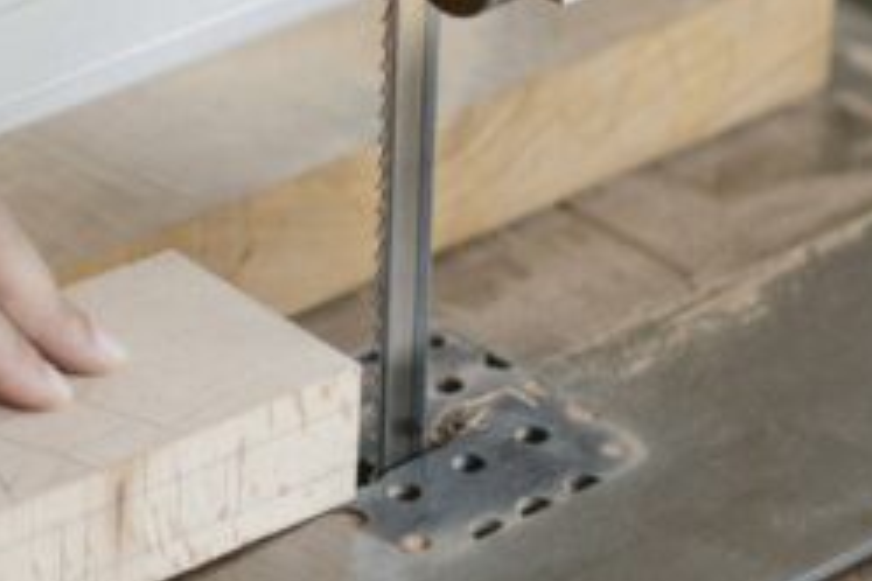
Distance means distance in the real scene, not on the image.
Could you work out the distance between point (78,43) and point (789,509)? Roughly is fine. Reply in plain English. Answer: I'd say 0.3 metres.
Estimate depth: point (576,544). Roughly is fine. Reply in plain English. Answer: I'd say 1.6 metres.
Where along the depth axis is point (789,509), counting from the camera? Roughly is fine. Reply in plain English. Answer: 1.6 metres from the camera.
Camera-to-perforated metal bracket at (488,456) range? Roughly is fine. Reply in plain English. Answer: I'd estimate 1.6 metres.
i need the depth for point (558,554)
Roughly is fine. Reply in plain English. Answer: Somewhere near 1.6 metres.
